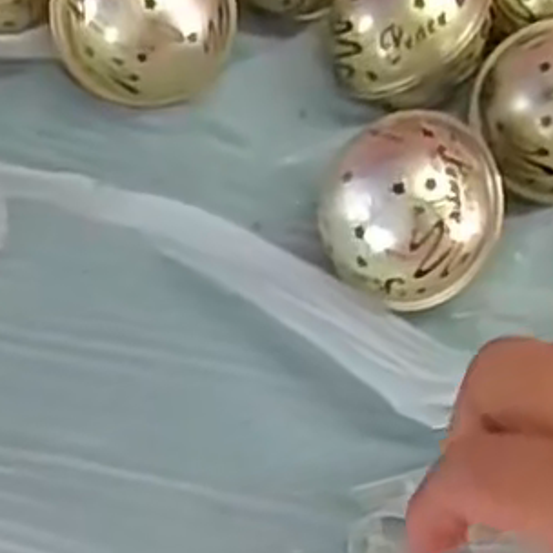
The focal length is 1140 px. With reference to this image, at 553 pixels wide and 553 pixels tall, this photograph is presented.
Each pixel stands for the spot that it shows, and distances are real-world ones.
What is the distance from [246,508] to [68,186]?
4.90 inches

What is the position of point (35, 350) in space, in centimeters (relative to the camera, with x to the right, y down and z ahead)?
(-7.5, 2.3, 36.3)

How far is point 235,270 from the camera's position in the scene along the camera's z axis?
0.37 meters

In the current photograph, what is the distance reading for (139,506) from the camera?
0.34 m

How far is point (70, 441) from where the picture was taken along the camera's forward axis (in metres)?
0.35

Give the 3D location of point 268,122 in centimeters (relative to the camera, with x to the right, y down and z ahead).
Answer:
(-0.3, -5.4, 40.9)

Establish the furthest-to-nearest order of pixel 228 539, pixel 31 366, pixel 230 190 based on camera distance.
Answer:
pixel 230 190
pixel 31 366
pixel 228 539

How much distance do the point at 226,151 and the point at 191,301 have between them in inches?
2.60

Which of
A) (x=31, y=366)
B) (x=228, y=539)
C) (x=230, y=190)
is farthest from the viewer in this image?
(x=230, y=190)

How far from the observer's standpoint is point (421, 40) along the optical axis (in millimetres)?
375

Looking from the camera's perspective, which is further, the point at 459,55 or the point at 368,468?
the point at 459,55

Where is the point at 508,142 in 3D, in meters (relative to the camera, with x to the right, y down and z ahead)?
(0.076, -0.044, 0.370)

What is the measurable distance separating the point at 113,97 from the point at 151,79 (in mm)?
17

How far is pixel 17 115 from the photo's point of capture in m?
0.40

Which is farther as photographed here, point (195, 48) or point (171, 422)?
point (195, 48)

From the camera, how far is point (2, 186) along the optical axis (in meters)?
0.38

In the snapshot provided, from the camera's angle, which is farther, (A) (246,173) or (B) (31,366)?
(A) (246,173)

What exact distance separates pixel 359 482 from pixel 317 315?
0.182ft

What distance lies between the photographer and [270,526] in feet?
1.08

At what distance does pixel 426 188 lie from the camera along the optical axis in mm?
334

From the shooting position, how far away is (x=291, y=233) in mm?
391

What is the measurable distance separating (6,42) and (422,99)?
143mm

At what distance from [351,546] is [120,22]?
0.18 m
